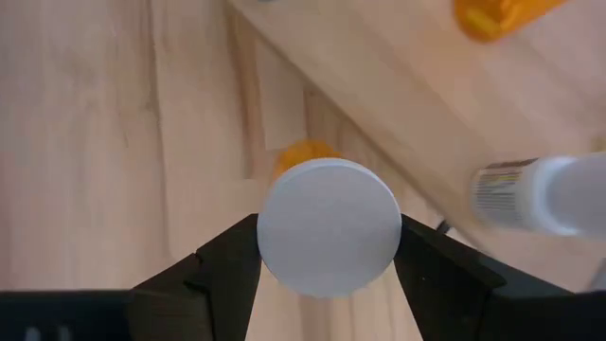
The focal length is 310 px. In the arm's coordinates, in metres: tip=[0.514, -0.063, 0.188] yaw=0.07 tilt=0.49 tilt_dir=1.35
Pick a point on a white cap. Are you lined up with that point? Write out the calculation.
White cap: at (329, 225)
Where the gripper would land: (330, 222)
Gap right in the picture ~ -0.006 m
Gap up in the picture ~ 0.000 m
Picture right, in the arm's axes = (cos(yaw), sin(yaw)) = (cos(0.07), sin(0.07)) = (0.998, 0.070)
Picture up, in the arm's axes = (-sin(yaw), cos(yaw)) = (-0.070, 0.998)
Move = gap right * picture right + gap up * picture up = -0.006 * (0.998, 0.070) + 0.000 * (-0.070, 0.998) = (-0.006, 0.000) m
Goal = tip + move = (0.514, -0.063) + (-0.006, 0.000) = (0.508, -0.063) m
Distance to move = sqrt((-0.006)**2 + 0.000**2) = 0.006 m
Lined up (within 0.02 m)? 0.006 < 0.02, so yes
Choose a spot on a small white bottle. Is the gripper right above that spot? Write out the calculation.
Small white bottle: at (537, 194)
Where the gripper would land: (330, 222)
Gap right in the picture ~ 0.093 m
Gap up in the picture ~ 0.012 m
Picture right, in the arm's axes = (cos(yaw), sin(yaw)) = (cos(0.07), sin(0.07)) = (0.998, 0.070)
Picture up, in the arm's axes = (-sin(yaw), cos(yaw)) = (-0.070, 0.998)
Move = gap right * picture right + gap up * picture up = 0.093 * (0.998, 0.070) + 0.012 * (-0.070, 0.998) = (0.092, 0.018) m
Goal = tip + move = (0.514, -0.063) + (0.092, 0.018) = (0.606, -0.045) m
Distance to move = sqrt(0.092**2 + 0.018**2) = 0.094 m
Lined up (within 0.02 m)? 0.094 >= 0.02, so no
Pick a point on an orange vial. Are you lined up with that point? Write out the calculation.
Orange vial: at (489, 18)
Where the gripper would land: (330, 222)
Gap right in the picture ~ 0.097 m
Gap up in the picture ~ 0.107 m
Picture right, in the arm's axes = (cos(yaw), sin(yaw)) = (cos(0.07), sin(0.07)) = (0.998, 0.070)
Picture up, in the arm's axes = (-sin(yaw), cos(yaw)) = (-0.070, 0.998)
Move = gap right * picture right + gap up * picture up = 0.097 * (0.998, 0.070) + 0.107 * (-0.070, 0.998) = (0.089, 0.114) m
Goal = tip + move = (0.514, -0.063) + (0.089, 0.114) = (0.603, 0.051) m
Distance to move = sqrt(0.089**2 + 0.114**2) = 0.145 m
Lined up (within 0.02 m)? 0.145 >= 0.02, so no
